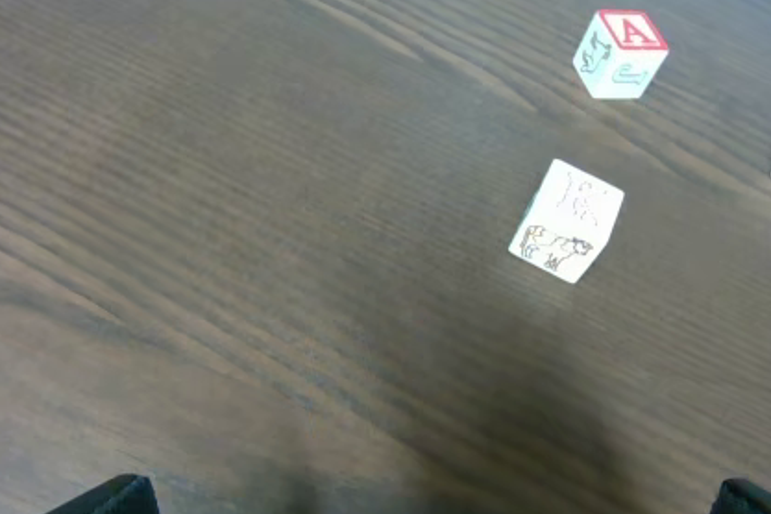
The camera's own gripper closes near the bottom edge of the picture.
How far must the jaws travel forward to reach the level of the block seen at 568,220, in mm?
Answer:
138
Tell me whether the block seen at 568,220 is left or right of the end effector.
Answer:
right
